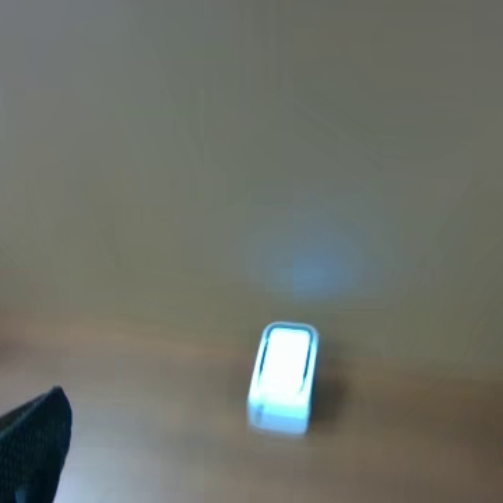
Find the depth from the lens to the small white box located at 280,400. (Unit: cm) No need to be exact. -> Somewhere near 64 cm.
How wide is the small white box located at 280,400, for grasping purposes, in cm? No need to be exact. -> Probably around 9 cm.
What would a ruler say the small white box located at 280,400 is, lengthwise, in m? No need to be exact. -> It's about 0.16 m long.
